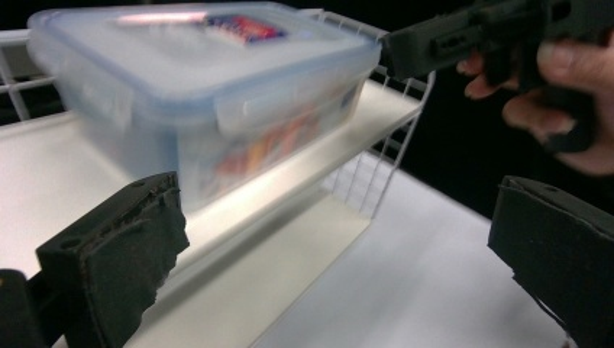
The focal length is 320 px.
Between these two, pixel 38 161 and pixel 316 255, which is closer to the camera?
pixel 38 161

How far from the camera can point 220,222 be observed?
169 millimetres

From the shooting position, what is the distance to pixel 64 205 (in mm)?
165

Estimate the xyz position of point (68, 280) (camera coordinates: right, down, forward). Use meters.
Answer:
(-0.042, 0.019, 0.056)

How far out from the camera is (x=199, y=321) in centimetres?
30.5

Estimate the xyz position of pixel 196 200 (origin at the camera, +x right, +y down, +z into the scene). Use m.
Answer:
(-0.061, 0.014, 0.172)

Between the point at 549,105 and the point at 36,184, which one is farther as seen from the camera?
the point at 549,105

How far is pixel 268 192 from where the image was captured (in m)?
0.194

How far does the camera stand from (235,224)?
0.170 meters

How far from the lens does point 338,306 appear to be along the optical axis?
14.09 inches

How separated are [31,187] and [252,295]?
0.741 ft

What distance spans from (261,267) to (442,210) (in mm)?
327

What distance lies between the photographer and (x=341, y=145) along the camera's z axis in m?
0.252

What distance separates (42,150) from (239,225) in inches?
5.38

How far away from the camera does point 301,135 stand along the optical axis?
8.99 inches

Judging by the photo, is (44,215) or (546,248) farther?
(44,215)

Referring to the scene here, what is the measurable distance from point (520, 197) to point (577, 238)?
0.050 feet
